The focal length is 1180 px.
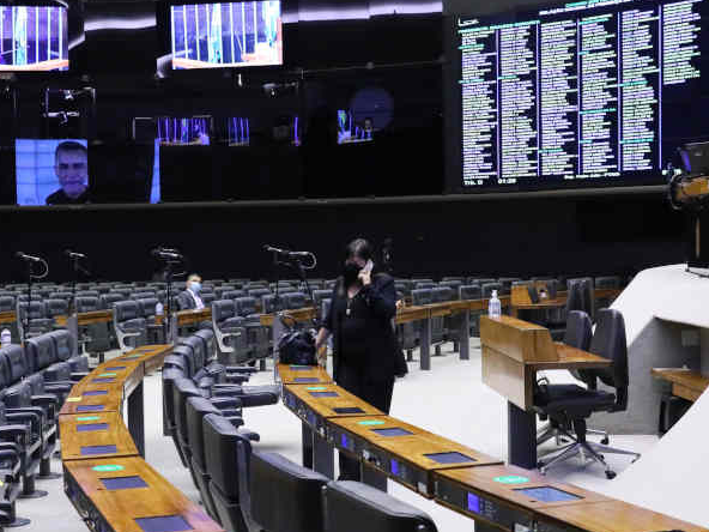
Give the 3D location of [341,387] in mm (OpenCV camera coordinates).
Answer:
(-73, 674, 6558)

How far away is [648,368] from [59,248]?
13897 millimetres

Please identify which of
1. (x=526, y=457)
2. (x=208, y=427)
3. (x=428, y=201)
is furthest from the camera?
(x=428, y=201)

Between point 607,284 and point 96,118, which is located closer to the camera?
point 607,284

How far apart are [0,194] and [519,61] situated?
27.8 feet

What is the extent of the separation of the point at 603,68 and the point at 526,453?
10.2 meters

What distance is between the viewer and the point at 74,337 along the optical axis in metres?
10.5

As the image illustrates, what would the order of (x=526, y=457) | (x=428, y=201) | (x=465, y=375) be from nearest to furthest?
(x=526, y=457)
(x=465, y=375)
(x=428, y=201)

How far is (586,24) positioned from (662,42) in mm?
1066

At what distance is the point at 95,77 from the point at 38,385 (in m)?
13.1

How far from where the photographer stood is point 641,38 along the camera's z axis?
1590 cm

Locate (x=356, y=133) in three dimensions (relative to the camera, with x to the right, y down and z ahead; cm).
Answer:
(1, -211, 1904)

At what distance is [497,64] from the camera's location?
679 inches

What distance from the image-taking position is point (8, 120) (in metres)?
19.5

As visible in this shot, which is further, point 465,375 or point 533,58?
point 533,58

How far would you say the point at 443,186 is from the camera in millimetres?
18184

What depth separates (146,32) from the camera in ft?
65.4

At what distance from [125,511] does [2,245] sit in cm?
1717

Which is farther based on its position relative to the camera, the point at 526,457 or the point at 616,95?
the point at 616,95

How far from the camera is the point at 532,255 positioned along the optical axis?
62.6 ft

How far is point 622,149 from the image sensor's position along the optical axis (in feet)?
52.5

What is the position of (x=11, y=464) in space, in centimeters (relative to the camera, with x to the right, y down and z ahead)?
(-162, 94, 541)

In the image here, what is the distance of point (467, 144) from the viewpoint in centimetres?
1764
